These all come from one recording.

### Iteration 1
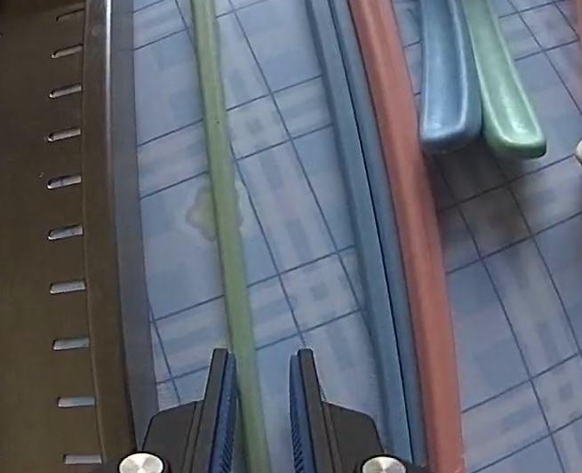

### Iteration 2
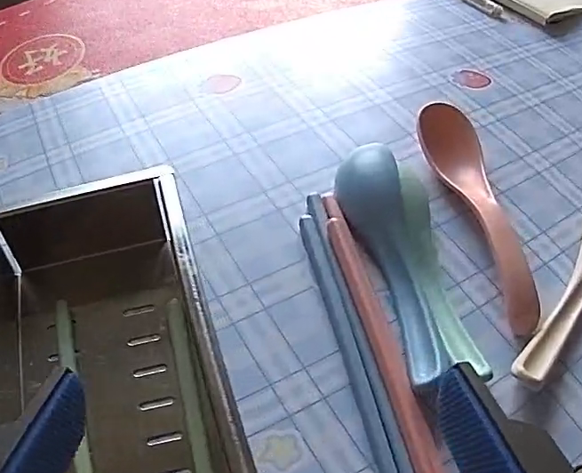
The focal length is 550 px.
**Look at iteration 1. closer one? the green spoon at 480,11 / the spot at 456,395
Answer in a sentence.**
Of the green spoon at 480,11 and the spot at 456,395, the shallower in depth is the spot at 456,395.


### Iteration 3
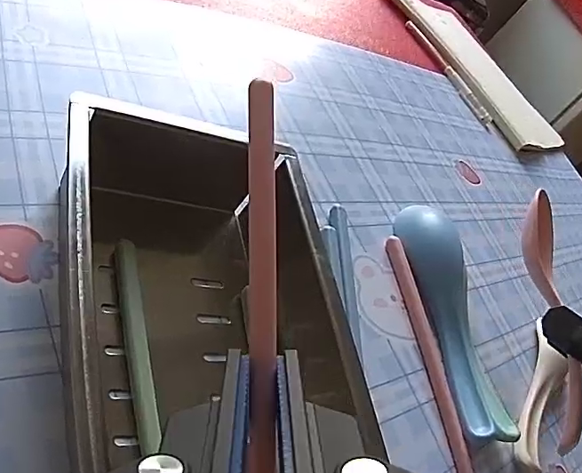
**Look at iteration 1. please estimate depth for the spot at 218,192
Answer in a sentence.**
The distance from the camera to the spot at 218,192 is 14.7 cm.

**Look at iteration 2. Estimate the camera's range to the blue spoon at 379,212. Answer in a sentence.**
Relative to the camera, the blue spoon at 379,212 sits at a depth of 26.1 cm.

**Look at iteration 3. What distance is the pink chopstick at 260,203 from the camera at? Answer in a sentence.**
The estimated depth of the pink chopstick at 260,203 from the camera is 12.3 cm.

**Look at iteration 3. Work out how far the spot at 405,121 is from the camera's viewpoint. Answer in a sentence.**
The z-distance from the camera to the spot at 405,121 is 41.6 cm.

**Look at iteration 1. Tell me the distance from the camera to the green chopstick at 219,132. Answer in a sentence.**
The green chopstick at 219,132 appears at a camera distance of 15.0 cm.

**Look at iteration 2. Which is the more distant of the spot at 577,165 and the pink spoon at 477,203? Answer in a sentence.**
Between the pink spoon at 477,203 and the spot at 577,165, the one that lies farther from the camera is the spot at 577,165.

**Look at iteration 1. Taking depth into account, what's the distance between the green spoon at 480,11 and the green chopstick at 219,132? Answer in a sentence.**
The actual distance between the green spoon at 480,11 and the green chopstick at 219,132 is close to 8.8 cm.

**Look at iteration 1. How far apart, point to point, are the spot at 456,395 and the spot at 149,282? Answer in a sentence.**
Measured point to point, the spot at 456,395 and the spot at 149,282 are 8.4 cm apart.

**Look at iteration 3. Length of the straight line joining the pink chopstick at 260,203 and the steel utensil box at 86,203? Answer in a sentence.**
The estimated distance from the steel utensil box at 86,203 to the pink chopstick at 260,203 is 6.4 cm.

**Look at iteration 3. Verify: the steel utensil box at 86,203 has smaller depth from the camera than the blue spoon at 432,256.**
yep

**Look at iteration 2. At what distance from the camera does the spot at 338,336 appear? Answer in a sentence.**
The photo places the spot at 338,336 at a depth of 23.4 cm.

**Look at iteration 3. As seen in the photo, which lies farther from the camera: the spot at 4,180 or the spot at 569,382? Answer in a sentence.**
In terms of distance to the camera, between the spot at 4,180 and the spot at 569,382 the larger belongs to the spot at 569,382.

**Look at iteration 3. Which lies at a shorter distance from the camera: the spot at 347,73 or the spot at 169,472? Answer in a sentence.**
Between the spot at 347,73 and the spot at 169,472, the one closer to the camera is the spot at 169,472.

